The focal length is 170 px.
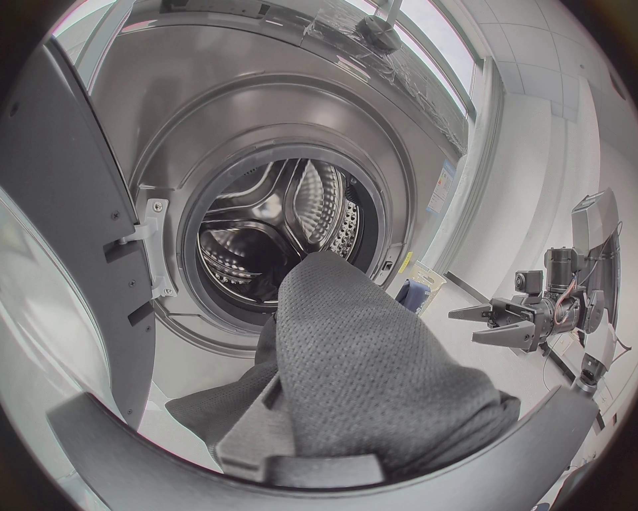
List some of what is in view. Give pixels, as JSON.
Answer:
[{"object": "grey garment", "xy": [372, 373]}]

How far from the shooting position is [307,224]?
554mm

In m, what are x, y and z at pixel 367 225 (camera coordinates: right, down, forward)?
(0.088, -0.054, 0.308)

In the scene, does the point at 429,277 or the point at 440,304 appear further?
the point at 440,304

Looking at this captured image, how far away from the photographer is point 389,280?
373mm

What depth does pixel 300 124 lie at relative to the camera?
6.35 inches

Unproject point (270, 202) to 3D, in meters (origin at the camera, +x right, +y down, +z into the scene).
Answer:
(-0.134, -0.146, 0.458)

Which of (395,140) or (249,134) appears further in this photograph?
(395,140)

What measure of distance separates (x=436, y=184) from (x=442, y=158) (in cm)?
5.4

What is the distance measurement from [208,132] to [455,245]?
236.7cm

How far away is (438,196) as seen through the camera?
303mm

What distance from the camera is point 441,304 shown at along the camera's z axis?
1306mm

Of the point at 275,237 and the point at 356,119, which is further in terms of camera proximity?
the point at 275,237

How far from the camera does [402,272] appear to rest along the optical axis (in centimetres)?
37.7

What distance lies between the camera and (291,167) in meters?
0.444

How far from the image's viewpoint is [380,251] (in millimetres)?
312

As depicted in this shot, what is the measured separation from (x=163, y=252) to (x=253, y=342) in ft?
0.732
